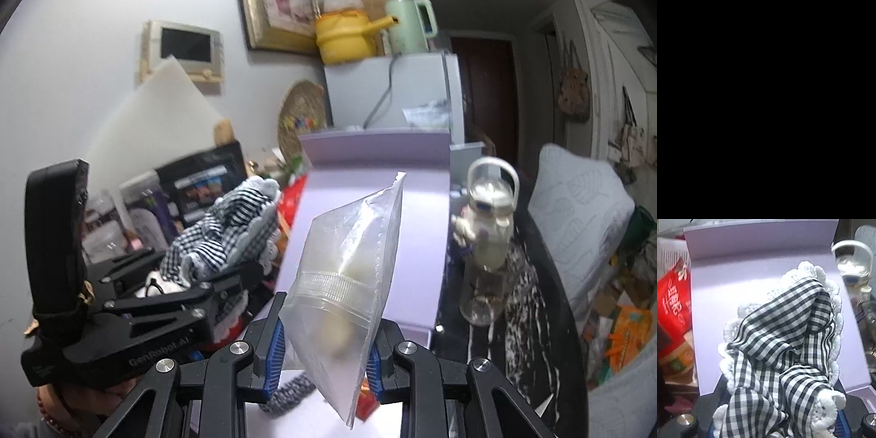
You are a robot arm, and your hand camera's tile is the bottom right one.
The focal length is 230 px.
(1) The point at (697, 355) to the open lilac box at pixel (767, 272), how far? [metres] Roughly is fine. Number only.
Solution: 0.15
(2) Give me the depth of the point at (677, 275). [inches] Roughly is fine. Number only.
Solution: 16
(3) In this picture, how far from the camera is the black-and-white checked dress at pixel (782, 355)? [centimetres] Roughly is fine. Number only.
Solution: 9
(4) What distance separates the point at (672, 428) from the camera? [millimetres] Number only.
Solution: 74
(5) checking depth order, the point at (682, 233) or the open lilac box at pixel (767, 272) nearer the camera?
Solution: open lilac box at pixel (767, 272)
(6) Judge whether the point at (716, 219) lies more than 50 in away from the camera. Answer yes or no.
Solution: No
